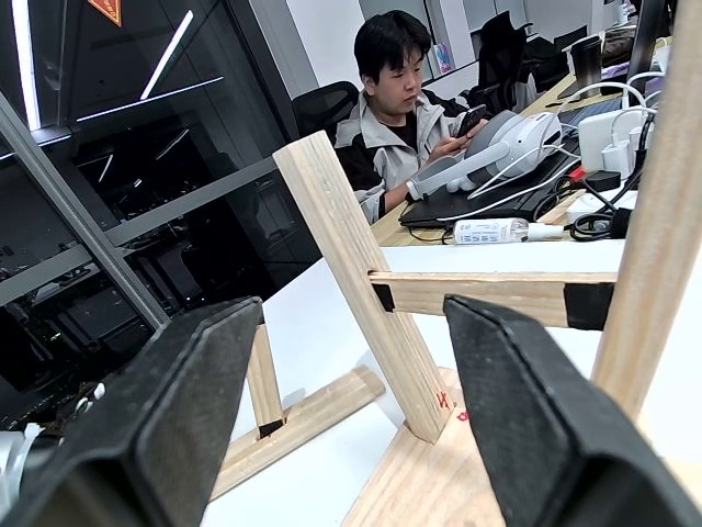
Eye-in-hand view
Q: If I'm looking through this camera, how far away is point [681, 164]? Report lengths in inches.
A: 3.8in
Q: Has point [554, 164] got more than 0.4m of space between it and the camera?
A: Yes
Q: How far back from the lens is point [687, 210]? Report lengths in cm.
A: 10.0cm
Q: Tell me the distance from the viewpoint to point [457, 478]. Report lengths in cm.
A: 20.3cm
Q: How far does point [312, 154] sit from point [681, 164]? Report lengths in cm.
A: 16.5cm
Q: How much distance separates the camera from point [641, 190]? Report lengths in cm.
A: 10.7cm
